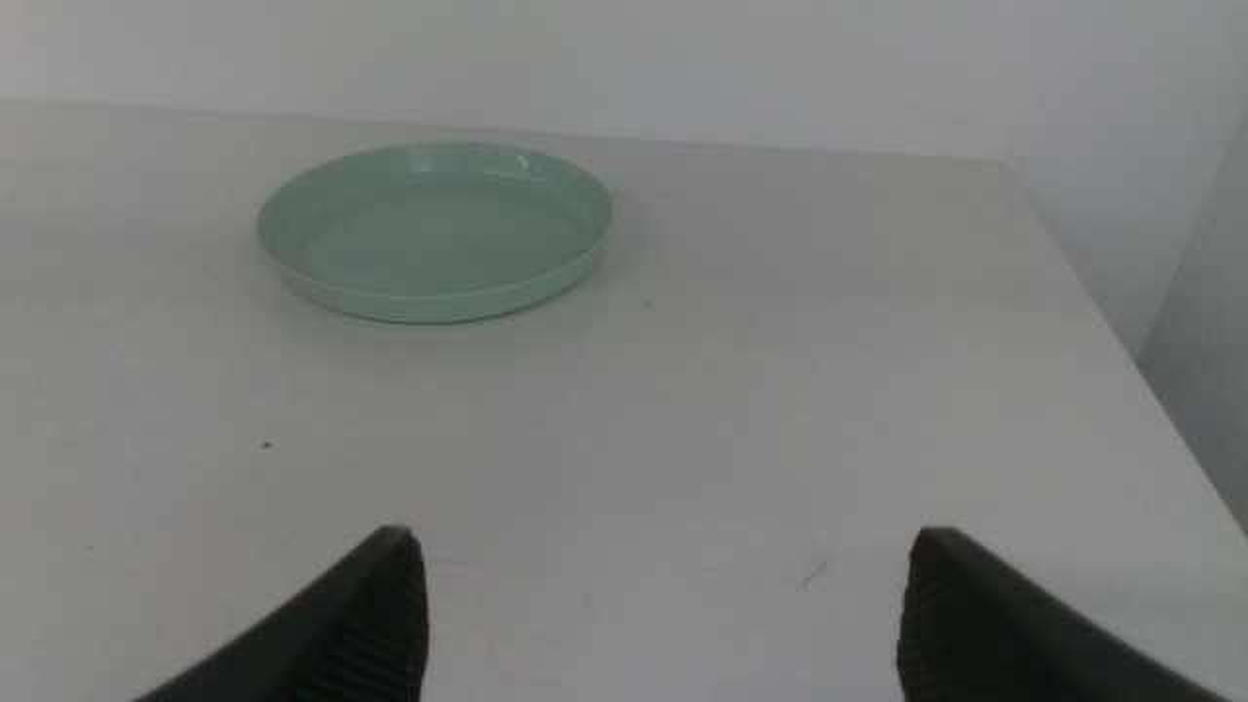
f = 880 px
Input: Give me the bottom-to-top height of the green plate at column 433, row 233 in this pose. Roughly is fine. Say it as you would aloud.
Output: Two centimetres
